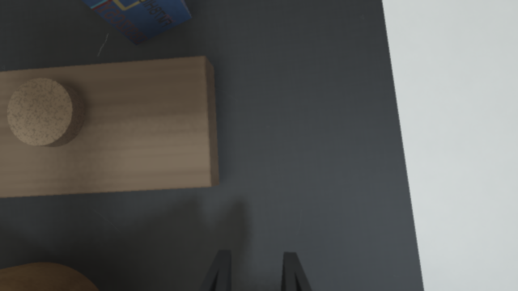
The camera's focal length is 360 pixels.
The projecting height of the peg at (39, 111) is 0.9 centimeters.
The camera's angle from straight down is 6°.
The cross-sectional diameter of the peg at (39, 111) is 2.6 centimeters.
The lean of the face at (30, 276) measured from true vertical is 5°.
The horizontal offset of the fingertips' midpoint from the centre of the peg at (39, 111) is 10.1 centimeters.
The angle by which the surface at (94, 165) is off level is 0°.
